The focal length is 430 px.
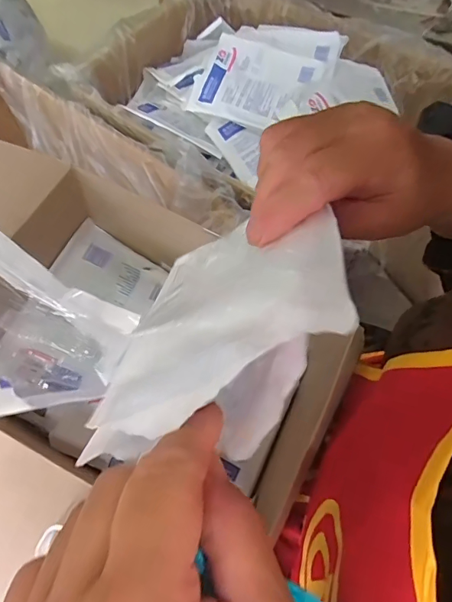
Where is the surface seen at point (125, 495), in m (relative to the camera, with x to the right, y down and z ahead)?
(-0.029, 0.056, 0.129)

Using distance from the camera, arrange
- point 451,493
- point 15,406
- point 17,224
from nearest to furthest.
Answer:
point 451,493 → point 15,406 → point 17,224

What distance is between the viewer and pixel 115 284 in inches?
17.06

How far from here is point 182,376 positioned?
0.173 metres

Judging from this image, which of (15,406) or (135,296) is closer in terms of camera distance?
(15,406)

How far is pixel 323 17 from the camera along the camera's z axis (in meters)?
0.827

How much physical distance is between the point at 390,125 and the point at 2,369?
0.777ft

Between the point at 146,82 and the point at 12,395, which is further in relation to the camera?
the point at 146,82

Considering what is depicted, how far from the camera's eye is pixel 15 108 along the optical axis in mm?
799

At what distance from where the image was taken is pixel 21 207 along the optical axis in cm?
33.6

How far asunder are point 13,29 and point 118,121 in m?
1.038

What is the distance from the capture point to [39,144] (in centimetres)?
75.1

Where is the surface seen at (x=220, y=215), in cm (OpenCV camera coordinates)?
(-0.7, -11.2, 55.9)

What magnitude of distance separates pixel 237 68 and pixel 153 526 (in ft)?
2.128

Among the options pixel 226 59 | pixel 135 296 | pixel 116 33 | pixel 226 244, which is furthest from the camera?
pixel 116 33

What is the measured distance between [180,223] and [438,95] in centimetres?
61.5

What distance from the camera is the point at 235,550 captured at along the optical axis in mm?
137

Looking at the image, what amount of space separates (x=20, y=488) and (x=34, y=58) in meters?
1.569

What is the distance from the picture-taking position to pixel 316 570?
25.5 cm

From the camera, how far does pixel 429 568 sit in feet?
0.488

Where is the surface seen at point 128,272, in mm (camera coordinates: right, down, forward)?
(-99, -30, 440)

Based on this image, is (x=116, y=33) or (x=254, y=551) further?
(x=116, y=33)

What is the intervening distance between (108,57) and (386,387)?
2.490 feet
